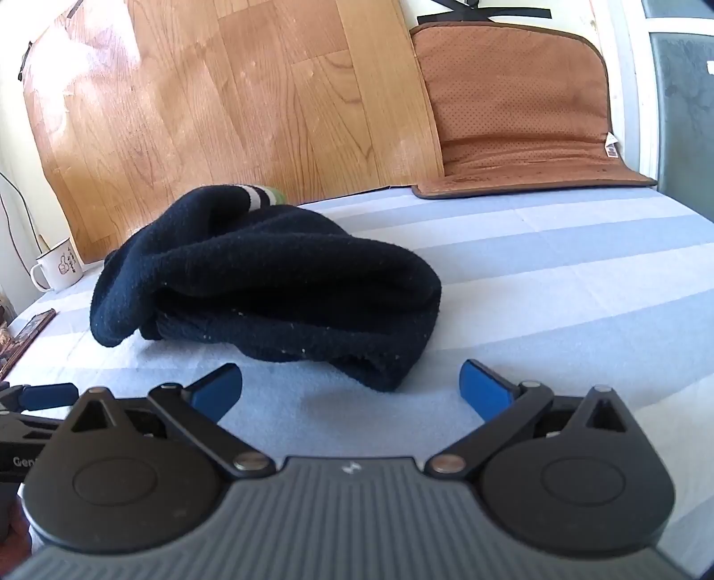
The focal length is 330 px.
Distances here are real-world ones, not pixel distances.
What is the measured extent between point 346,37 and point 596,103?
36.5cm

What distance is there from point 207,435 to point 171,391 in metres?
0.03

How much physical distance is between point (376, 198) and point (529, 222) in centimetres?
20.5

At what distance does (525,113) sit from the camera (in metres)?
0.34

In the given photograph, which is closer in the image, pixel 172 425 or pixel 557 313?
pixel 172 425

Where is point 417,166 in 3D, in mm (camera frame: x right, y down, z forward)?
(75, -165, 390)

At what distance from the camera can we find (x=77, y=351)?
226mm

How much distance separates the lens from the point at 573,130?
34.3 centimetres

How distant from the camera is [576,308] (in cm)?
15.6

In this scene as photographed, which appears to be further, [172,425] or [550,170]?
[550,170]

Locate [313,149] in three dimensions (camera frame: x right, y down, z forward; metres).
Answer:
(-0.059, -0.197, 0.409)

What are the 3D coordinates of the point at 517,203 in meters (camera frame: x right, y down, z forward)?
(0.159, -0.093, 0.293)

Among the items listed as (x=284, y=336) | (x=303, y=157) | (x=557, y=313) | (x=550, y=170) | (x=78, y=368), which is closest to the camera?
(x=284, y=336)

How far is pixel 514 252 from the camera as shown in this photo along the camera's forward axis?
22.1 cm

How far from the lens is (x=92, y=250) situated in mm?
519

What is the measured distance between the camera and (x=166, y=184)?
1.476 ft

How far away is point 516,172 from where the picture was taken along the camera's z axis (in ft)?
1.13

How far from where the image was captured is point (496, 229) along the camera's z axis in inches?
10.19

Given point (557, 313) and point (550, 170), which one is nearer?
point (557, 313)

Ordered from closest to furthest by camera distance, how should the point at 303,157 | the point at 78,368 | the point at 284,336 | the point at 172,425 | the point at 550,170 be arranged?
the point at 172,425, the point at 284,336, the point at 78,368, the point at 550,170, the point at 303,157

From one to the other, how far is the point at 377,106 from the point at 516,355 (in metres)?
0.36

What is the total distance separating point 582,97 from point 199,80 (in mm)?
554

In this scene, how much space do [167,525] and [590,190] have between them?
16.24 inches
